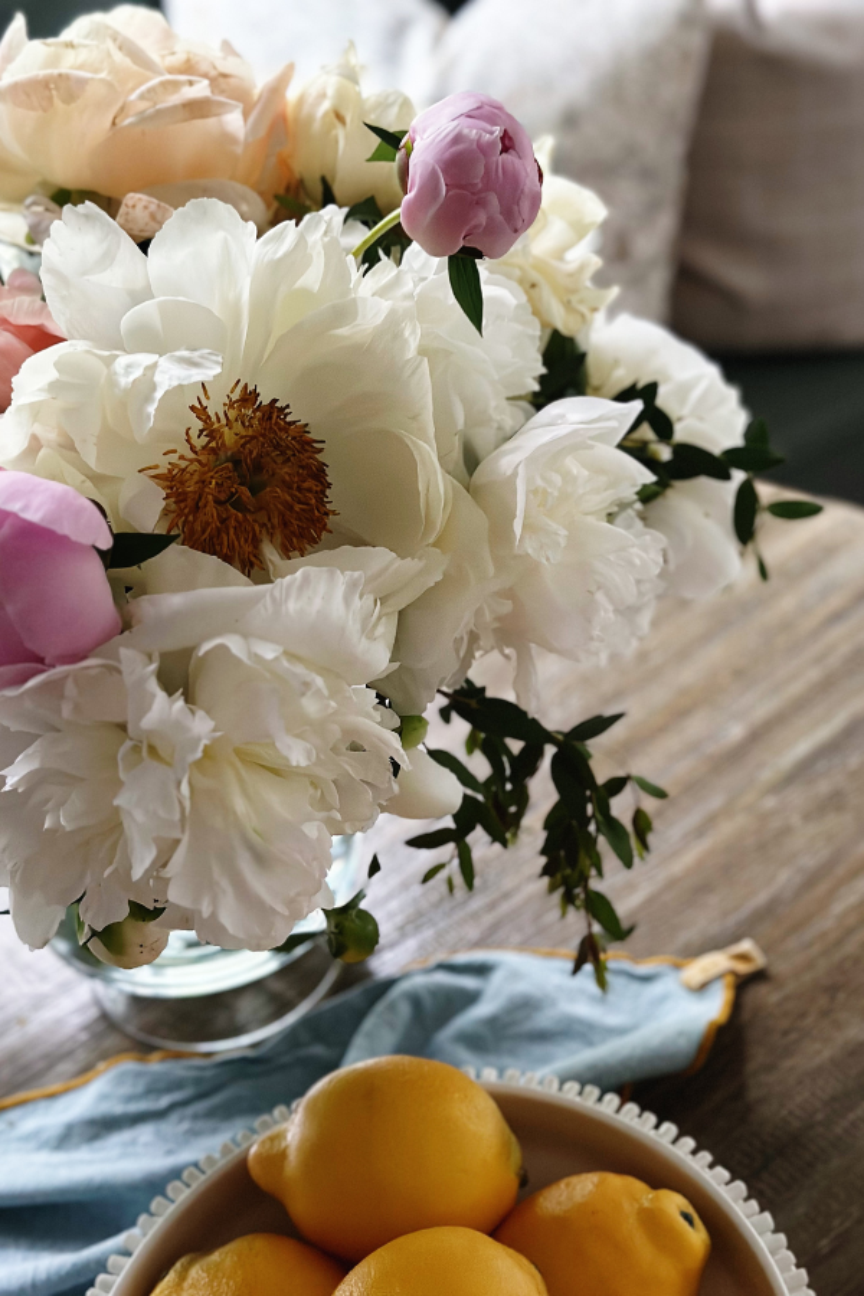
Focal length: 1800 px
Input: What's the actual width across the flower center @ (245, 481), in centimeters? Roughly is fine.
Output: 5 centimeters.
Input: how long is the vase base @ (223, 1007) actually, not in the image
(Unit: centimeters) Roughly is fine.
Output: 10 centimeters.
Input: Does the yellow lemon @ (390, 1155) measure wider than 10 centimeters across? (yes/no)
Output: No.
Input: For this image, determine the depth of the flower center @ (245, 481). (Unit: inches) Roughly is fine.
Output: 20 inches.
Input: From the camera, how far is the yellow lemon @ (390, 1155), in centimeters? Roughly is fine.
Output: 55 centimeters.
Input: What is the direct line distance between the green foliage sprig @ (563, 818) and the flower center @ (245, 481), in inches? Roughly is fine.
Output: 7 inches.
